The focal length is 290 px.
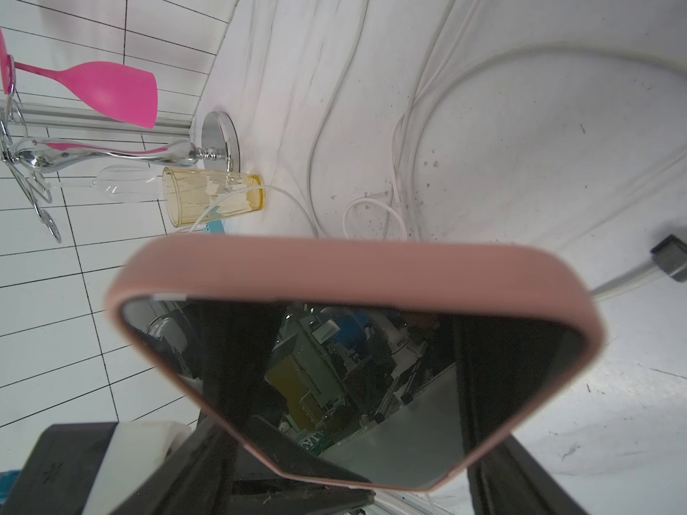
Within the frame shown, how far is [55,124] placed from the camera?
623 mm

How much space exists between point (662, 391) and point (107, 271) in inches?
33.93

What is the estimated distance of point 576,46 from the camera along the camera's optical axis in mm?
173

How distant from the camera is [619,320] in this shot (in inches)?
7.11

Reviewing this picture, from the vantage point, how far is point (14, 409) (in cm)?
54.1

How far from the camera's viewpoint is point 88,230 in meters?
0.642

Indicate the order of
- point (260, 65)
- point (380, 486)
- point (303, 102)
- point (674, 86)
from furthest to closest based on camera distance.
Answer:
point (260, 65), point (303, 102), point (674, 86), point (380, 486)

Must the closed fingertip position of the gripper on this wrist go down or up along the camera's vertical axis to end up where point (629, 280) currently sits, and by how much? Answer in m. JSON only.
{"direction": "up", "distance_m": 0.038}

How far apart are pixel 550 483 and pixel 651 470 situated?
0.698 ft

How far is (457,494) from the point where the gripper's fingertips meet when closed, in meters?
0.308

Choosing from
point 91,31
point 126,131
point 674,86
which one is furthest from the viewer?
point 126,131

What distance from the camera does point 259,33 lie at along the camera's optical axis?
0.435 metres

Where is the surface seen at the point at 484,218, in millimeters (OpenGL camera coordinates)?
(115, 30, -233)

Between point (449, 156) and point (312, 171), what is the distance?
0.203 metres

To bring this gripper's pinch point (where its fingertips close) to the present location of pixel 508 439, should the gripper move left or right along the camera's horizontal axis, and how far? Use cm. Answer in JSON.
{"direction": "right", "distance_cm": 4.0}

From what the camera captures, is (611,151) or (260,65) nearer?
(611,151)

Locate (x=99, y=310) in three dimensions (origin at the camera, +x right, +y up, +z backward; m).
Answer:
(-0.522, -0.105, -0.631)

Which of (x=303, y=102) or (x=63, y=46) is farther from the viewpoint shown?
(x=63, y=46)

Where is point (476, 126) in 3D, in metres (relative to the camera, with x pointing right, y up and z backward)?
(0.105, 0.096, -0.225)

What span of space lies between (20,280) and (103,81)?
41.2cm

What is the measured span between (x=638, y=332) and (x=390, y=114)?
24.8 cm

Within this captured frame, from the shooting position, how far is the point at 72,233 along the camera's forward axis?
2.053 ft

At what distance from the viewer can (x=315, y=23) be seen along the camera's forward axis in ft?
1.119

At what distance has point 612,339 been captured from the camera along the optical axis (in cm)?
18.5

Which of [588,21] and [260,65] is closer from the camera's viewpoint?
[588,21]

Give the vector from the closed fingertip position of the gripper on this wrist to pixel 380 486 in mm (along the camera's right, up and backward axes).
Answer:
(13, -43, -31)
